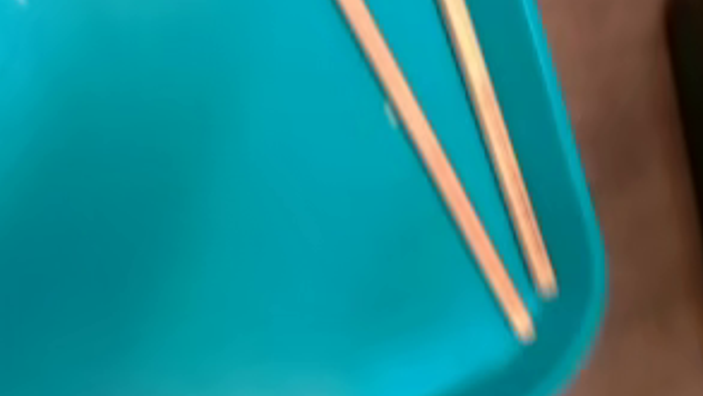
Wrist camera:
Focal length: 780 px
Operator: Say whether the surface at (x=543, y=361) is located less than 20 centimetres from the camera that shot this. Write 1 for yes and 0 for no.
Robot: 0
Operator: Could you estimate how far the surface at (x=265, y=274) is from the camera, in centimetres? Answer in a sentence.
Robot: The z-distance from the camera to the surface at (x=265, y=274) is 23.6 centimetres.
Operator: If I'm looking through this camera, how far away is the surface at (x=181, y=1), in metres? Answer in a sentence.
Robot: In camera coordinates, the surface at (x=181, y=1) has a depth of 0.218 metres.
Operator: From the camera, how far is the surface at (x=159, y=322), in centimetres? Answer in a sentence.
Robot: The surface at (x=159, y=322) sits 22.8 centimetres from the camera.
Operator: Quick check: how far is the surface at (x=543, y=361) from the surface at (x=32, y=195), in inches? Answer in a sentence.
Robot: The surface at (x=543, y=361) and the surface at (x=32, y=195) are 6.7 inches apart.
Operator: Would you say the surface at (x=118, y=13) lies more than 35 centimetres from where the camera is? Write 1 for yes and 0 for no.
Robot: 0
